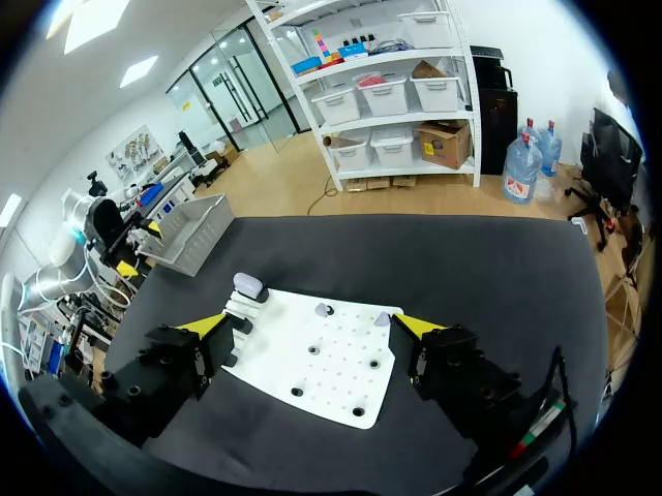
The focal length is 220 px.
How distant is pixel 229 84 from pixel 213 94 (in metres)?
0.42

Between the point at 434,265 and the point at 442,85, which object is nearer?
the point at 434,265

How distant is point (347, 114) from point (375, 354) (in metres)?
1.44

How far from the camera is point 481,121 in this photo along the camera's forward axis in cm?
102.3

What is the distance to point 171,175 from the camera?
9.566 ft

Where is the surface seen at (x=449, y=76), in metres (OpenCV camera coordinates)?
(0.761, -0.955, 0.824)

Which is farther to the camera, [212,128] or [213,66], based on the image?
[212,128]

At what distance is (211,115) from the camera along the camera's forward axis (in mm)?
3441

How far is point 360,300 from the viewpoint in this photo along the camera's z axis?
295mm

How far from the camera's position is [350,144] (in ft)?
5.02

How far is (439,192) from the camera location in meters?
1.40

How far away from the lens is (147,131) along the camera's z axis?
9.492 feet

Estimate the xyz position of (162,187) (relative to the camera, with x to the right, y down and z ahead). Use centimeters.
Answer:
(-141.7, -48.8, 158.9)

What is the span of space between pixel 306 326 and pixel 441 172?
1.50 m

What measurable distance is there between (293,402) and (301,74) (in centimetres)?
161.6

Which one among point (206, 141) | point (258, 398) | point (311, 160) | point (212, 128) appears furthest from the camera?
point (206, 141)

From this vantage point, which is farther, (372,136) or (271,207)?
(271,207)

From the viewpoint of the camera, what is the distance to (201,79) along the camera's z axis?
2823 millimetres

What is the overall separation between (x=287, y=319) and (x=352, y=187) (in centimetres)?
158.6

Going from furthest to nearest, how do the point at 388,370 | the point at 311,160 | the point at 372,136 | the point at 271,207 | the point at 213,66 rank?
the point at 213,66 > the point at 311,160 > the point at 271,207 > the point at 372,136 > the point at 388,370

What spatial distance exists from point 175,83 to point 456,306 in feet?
16.98

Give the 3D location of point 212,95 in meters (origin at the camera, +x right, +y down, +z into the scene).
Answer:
(-1.998, -2.754, 3.105)

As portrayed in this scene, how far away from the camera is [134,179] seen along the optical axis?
2.90 m
